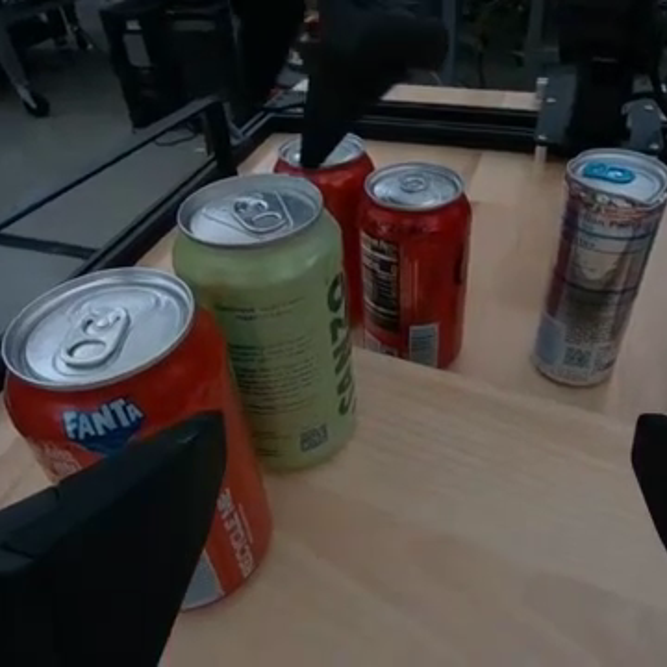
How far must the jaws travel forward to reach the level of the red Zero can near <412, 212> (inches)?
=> 9 in
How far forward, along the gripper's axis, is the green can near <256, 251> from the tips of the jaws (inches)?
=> 4 in
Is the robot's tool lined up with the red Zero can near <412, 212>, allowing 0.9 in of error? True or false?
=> true
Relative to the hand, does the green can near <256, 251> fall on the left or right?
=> left
